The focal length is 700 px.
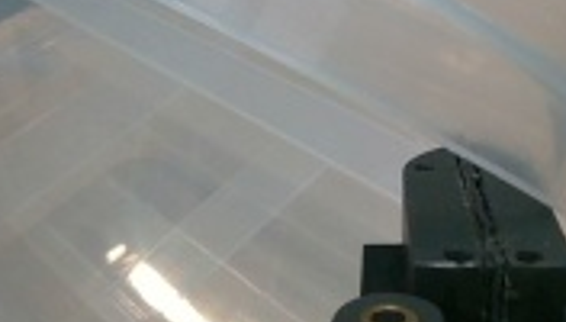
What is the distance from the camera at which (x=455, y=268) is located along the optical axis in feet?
0.266

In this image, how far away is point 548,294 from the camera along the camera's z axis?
0.259 feet

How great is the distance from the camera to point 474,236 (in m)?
0.088

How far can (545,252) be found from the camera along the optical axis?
82 mm
